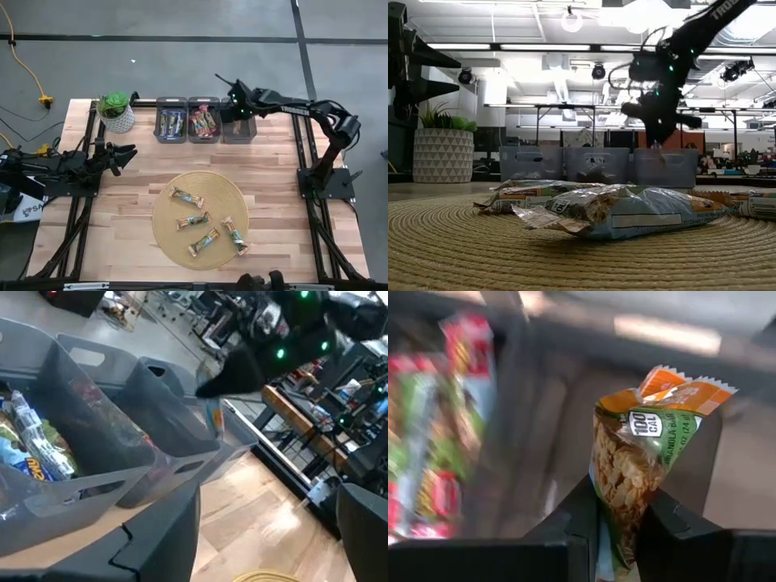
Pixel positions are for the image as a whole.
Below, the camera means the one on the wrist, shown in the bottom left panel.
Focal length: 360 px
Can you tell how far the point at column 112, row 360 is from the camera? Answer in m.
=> 0.490
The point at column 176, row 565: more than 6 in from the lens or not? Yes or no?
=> No.
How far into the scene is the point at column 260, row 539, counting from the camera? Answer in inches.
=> 19.9
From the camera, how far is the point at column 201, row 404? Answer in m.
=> 0.548
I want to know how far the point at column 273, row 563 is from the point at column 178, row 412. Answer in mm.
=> 243
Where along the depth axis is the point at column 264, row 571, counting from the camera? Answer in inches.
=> 17.5
